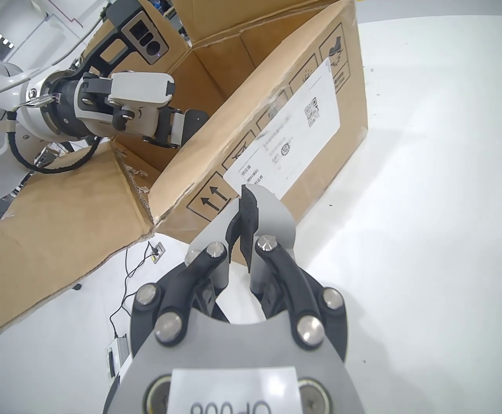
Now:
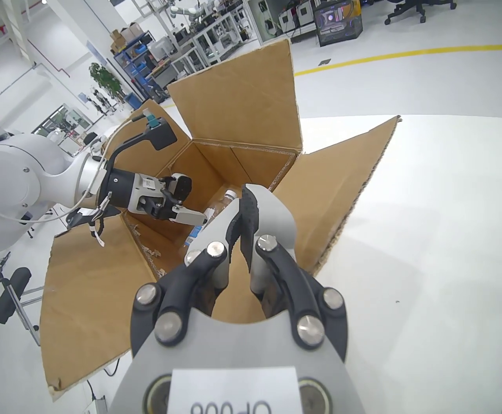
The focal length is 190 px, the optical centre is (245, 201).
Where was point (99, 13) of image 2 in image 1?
out of view
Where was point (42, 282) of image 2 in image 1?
hidden
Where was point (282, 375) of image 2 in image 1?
on the gripper
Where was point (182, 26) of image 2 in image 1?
out of view
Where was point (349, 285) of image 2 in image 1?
[435, 244]
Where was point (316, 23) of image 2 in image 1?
out of view
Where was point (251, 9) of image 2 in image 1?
out of view
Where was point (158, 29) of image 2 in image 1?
out of view
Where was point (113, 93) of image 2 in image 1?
hidden
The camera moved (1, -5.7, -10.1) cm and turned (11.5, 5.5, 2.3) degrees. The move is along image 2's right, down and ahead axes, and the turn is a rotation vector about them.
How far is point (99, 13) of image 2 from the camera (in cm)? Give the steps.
In image 1: out of view, so can't triangulate
Depth ≈ 411.7 cm
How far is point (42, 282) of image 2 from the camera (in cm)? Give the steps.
In image 1: hidden, so can't triangulate
Depth ≈ 203.5 cm
